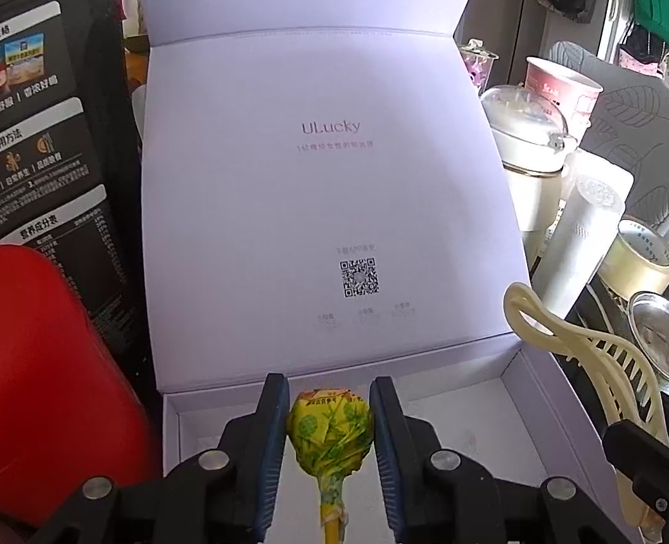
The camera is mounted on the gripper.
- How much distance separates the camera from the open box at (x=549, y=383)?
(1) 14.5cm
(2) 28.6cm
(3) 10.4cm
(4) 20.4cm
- 4
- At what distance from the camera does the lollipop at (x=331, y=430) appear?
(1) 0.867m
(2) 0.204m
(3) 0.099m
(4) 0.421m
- 3
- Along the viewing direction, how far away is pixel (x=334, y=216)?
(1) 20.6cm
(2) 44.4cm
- 1
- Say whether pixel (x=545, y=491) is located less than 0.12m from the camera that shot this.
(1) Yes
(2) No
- 1
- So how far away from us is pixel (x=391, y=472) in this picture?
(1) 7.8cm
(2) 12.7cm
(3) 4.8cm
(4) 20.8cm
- 1
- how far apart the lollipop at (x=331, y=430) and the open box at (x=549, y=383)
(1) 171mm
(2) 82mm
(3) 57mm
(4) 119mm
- 1
